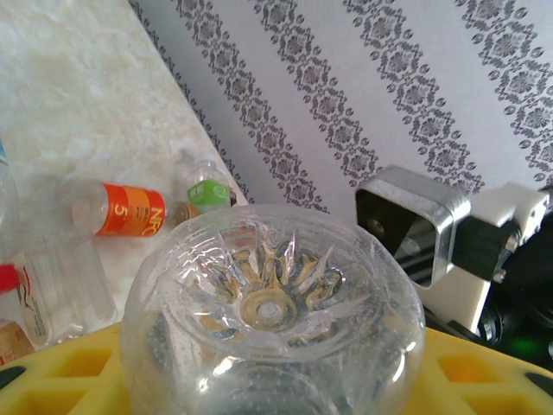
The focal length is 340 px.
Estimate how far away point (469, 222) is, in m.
0.130
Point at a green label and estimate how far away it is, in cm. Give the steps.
Position in the image: (208, 192)
Edge pixels: (187, 193), (229, 191)
Size in the image = √((229 − 187)² + (193 − 191)²) = 42 px
Actual size ≈ 6.0 cm
Depth = focal length × actual size ÷ size in the image = 340 × 6.0 ÷ 42 = 48.6 cm
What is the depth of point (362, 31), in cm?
55.1
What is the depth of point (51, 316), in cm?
30.5
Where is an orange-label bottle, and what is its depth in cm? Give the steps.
Position in the image: (135, 207)
Edge pixels: (129, 235), (135, 187)
Size in the image = √((135 − 129)² + (235 − 187)²) = 48 px
Actual size ≈ 5.2 cm
Depth = focal length × actual size ÷ size in the image = 340 × 5.2 ÷ 48 = 36.8 cm
